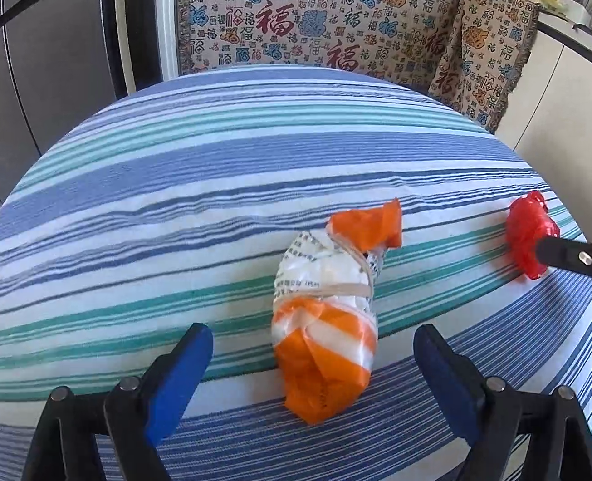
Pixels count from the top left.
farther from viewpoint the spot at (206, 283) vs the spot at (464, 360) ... spot at (206, 283)
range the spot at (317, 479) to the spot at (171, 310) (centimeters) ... 11
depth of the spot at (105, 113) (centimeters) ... 24
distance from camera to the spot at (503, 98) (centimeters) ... 62
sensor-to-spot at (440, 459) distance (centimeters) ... 9
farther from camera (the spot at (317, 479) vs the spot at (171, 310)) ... spot at (171, 310)
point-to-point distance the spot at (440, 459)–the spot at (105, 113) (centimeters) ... 42
